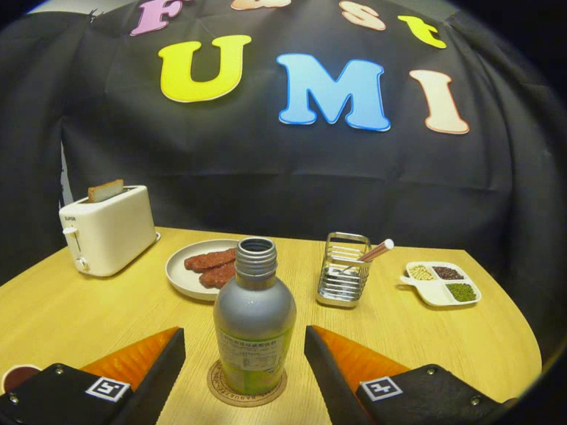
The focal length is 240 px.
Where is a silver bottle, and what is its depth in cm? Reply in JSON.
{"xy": [254, 316], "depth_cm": 14.3}
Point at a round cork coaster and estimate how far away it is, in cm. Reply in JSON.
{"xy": [245, 400], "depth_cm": 20.0}
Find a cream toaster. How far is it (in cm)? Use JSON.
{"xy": [107, 231], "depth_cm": 43.2}
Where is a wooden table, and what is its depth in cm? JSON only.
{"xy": [434, 338], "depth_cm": 24.2}
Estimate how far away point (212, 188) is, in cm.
74.2
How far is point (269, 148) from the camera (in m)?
0.649
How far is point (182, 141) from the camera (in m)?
0.703
